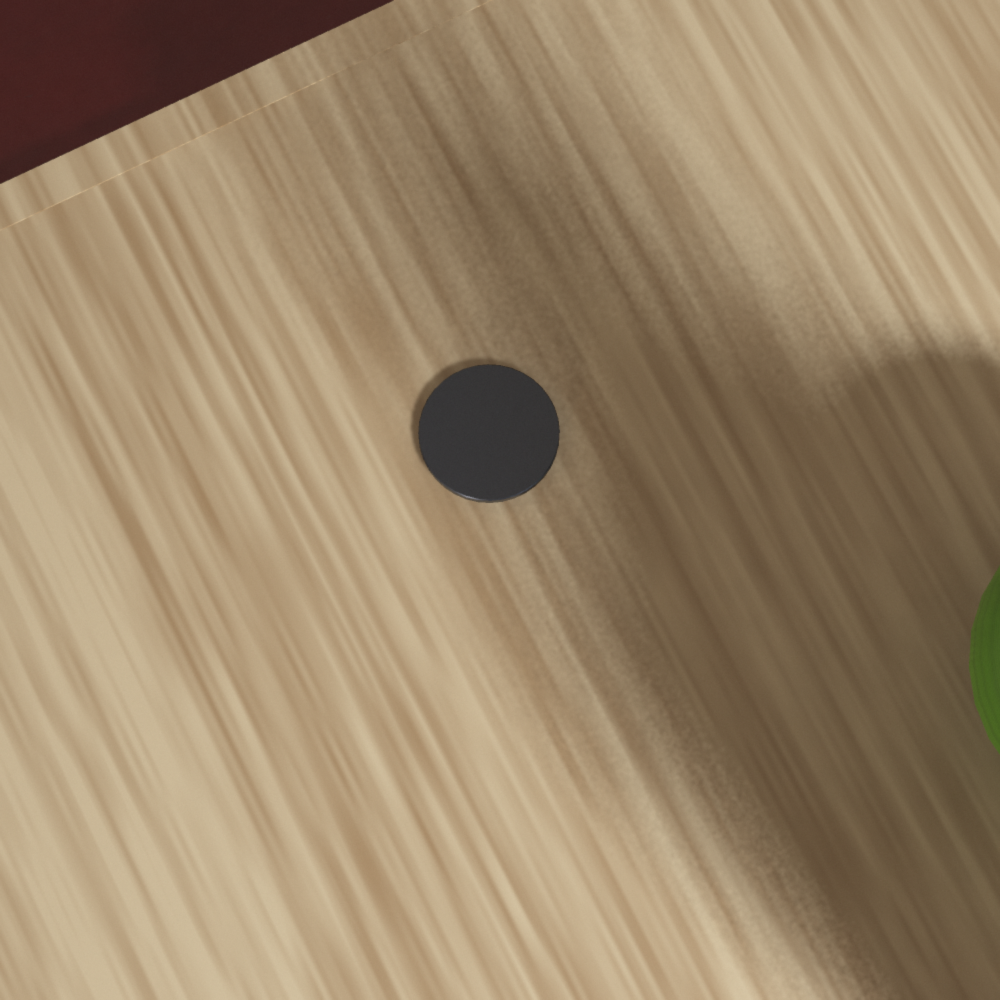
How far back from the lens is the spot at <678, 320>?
51.1 cm.
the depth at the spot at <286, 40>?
131.5 cm.
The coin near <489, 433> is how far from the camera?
50.4 cm.
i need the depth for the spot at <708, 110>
52.1 cm.
